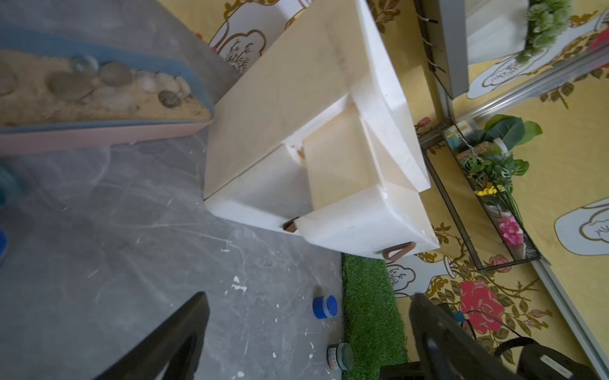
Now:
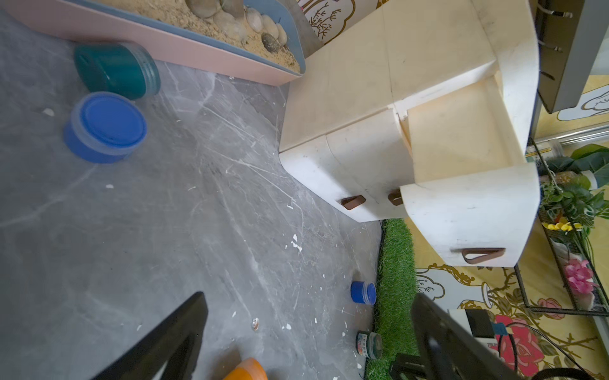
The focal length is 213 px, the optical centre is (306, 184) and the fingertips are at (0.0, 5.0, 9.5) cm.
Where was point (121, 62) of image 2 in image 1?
out of view
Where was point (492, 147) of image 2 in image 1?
[360, 169]
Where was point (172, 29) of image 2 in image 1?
[27, 129]
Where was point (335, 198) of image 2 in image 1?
[276, 225]
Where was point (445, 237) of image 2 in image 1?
[359, 247]
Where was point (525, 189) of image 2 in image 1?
[378, 205]
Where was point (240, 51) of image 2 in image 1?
[125, 122]
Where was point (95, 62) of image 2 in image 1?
out of view
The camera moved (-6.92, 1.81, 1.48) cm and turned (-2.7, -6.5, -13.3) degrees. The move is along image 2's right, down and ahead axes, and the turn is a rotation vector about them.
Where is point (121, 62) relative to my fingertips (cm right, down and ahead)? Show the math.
In image 1: out of view, so can't triangulate
Estimated depth ≈ 13.7 cm
Right of the camera ≈ -12.0 cm
Down from the camera ≈ -7.4 cm
Offset = (right, down, depth) - fingertips = (-12.0, -7.4, 13.7) - (0.0, 5.0, 9.5) = (-12.0, -12.4, 4.2) cm
Between the fingers? no
